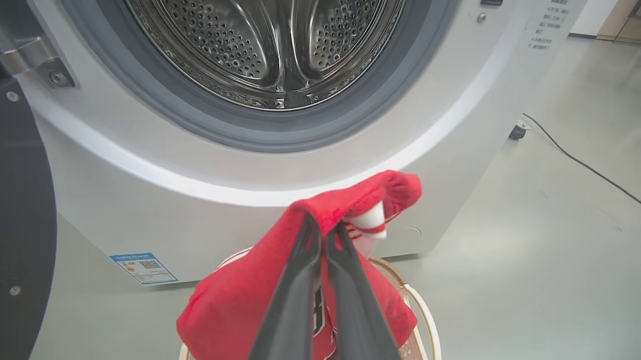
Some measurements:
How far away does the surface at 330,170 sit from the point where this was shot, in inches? 11.6 inches
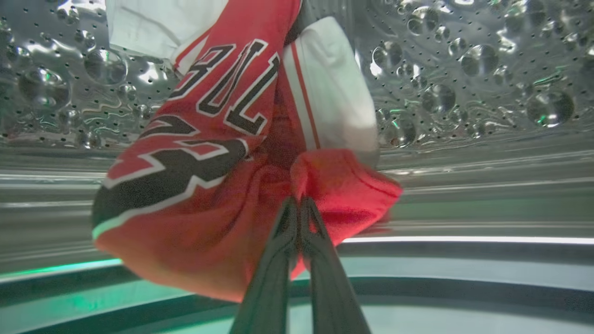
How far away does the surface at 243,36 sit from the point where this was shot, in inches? 6.1 inches
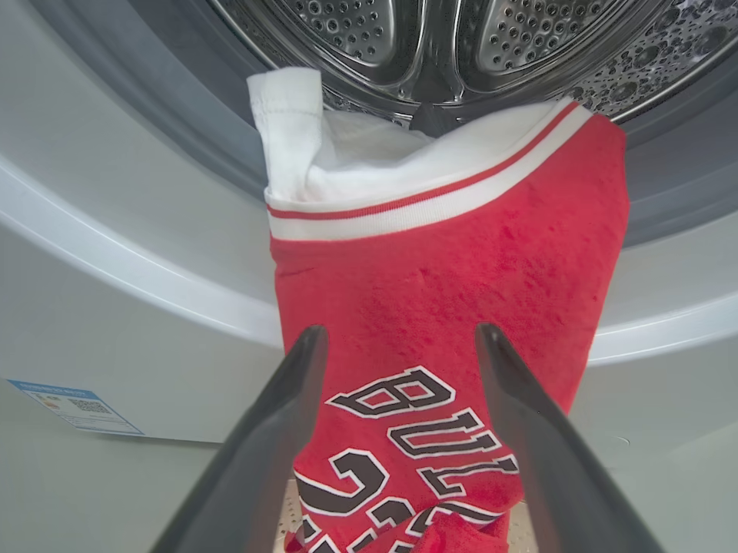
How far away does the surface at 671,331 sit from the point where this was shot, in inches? 6.5 inches
